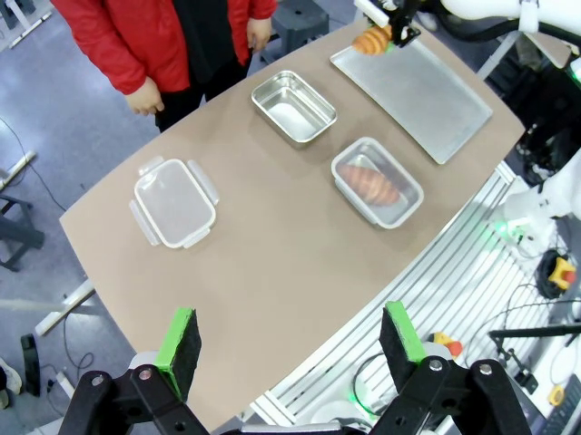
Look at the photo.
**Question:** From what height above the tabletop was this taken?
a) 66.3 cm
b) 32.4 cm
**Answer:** a)

